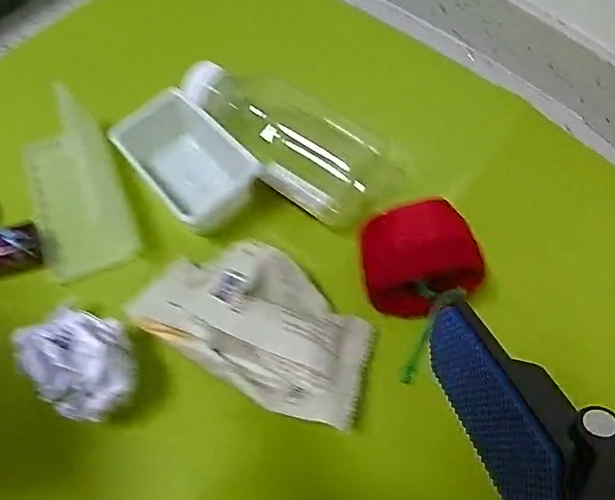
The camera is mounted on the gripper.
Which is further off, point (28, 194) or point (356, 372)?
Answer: Point (28, 194), by depth.
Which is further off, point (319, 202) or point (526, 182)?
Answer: Point (526, 182), by depth.
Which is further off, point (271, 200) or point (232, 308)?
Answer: Point (271, 200), by depth.
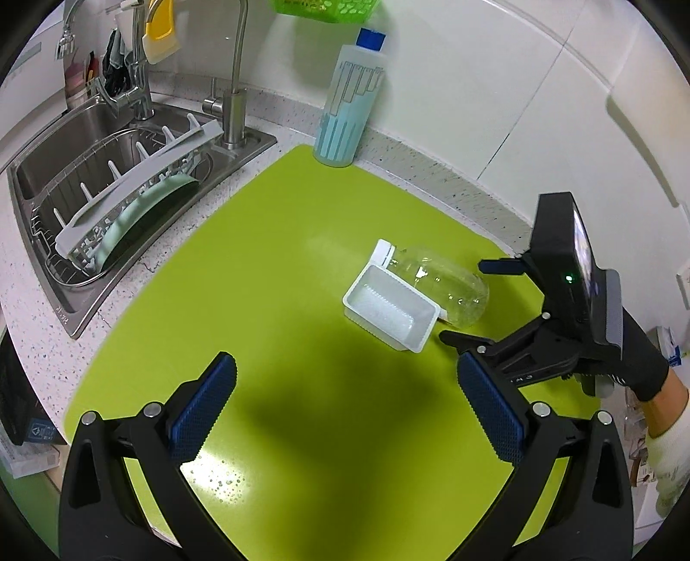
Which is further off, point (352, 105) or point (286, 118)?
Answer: Point (286, 118), by depth.
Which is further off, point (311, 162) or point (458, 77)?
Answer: Point (311, 162), by depth.
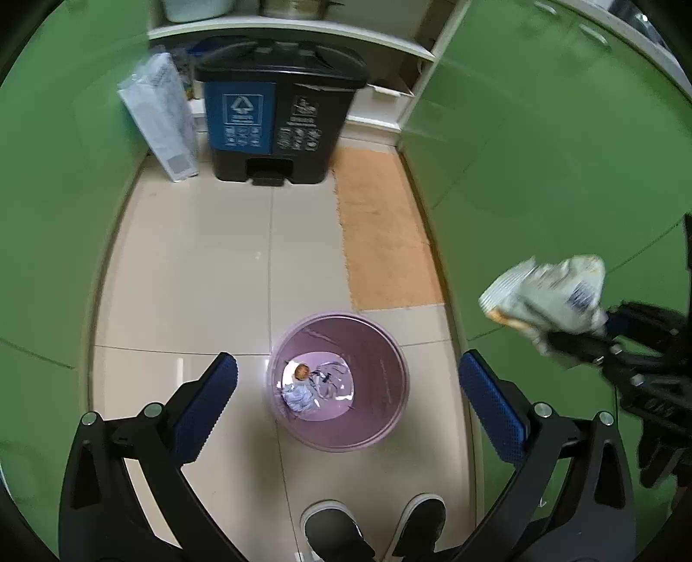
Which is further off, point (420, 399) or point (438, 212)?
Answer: Point (438, 212), by depth.
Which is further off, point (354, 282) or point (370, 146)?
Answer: Point (370, 146), by depth.
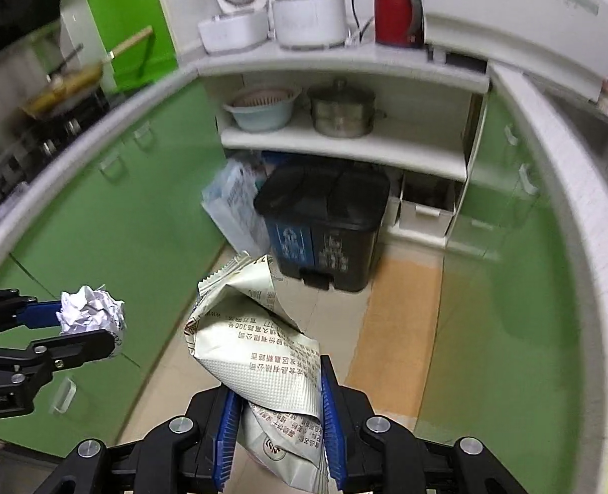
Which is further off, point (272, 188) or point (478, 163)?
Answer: Point (272, 188), by depth.
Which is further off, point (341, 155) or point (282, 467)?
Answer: Point (341, 155), by depth.
